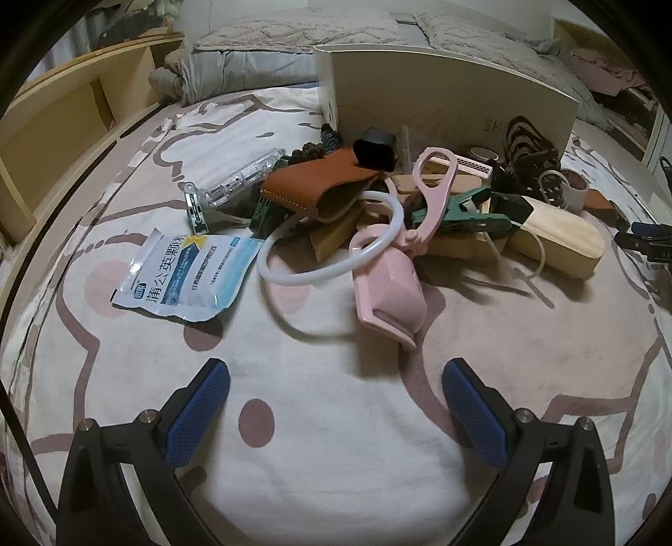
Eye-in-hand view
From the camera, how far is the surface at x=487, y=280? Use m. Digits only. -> 0.137
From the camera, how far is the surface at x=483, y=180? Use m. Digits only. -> 0.143
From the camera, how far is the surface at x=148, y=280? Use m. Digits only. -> 0.136
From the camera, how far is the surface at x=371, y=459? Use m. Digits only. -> 0.085
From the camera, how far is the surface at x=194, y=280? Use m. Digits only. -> 0.134
